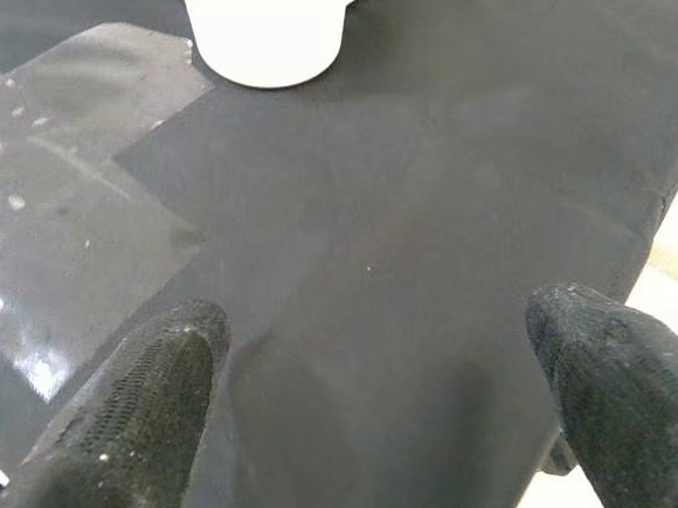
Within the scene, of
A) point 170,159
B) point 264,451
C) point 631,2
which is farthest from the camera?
point 631,2

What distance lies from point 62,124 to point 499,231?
17.0 cm

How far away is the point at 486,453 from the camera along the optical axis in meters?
0.134

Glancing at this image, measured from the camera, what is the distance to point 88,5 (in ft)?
0.697

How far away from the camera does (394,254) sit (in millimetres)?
165

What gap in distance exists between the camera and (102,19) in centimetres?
20.9

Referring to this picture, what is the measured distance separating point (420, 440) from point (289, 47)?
0.147 m

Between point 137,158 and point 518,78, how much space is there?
6.48 inches

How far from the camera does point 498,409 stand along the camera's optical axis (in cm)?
14.0

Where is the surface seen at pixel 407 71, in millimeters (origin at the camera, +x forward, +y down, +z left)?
(207, -79, -30)

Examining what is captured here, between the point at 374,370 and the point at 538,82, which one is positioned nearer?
the point at 374,370

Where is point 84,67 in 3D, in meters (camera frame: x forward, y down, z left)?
(0.196, -0.077, 0.104)

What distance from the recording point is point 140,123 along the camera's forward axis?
185 millimetres

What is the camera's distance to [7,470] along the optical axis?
0.123 metres

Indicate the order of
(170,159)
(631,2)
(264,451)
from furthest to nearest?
(631,2)
(170,159)
(264,451)

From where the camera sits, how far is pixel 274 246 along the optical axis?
0.162 m

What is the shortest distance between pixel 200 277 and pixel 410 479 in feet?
0.290

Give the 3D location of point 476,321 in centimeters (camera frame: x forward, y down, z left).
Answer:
(15.5, 2.2, -4.5)

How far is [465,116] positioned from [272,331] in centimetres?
12.1

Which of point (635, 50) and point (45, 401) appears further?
point (635, 50)

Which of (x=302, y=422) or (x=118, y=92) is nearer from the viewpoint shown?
(x=302, y=422)

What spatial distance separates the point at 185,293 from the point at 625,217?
0.541 feet

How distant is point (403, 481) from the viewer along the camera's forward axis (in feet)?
0.421
